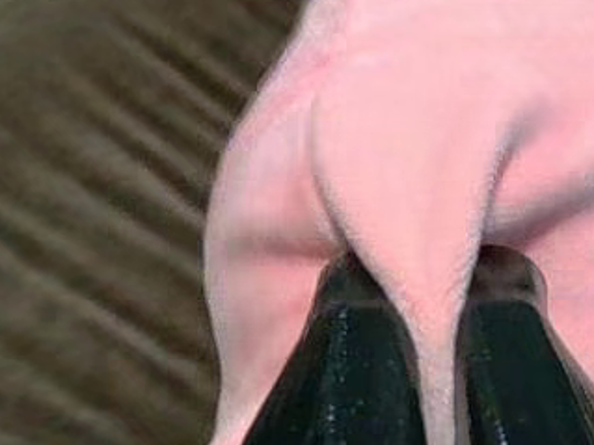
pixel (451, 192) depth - 8.9 centimetres
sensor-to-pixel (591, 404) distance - 6.5 centimetres
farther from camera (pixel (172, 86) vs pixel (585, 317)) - pixel (172, 86)
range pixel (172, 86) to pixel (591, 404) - 52.1 centimetres
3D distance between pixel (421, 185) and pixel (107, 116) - 47.9 centimetres
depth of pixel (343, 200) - 9.1 centimetres
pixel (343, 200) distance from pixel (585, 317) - 3.7 centimetres
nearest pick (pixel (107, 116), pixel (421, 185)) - pixel (421, 185)
